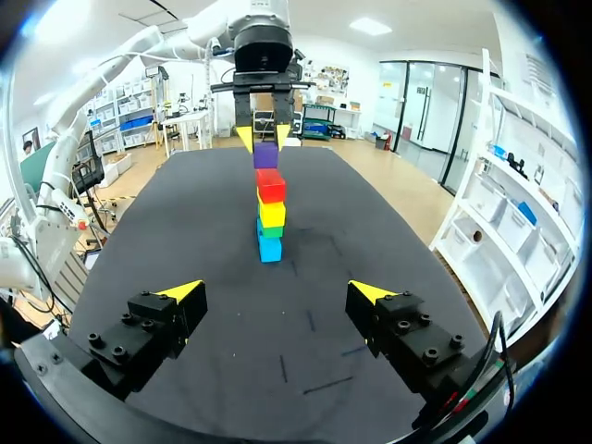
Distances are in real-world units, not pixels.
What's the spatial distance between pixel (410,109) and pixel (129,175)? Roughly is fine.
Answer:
Approx. 551cm
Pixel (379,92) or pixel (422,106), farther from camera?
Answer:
Pixel (379,92)
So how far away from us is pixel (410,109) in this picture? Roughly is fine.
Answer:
Approx. 318cm
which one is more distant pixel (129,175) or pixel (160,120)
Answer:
Pixel (160,120)
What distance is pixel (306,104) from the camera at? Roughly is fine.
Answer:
Approx. 365cm
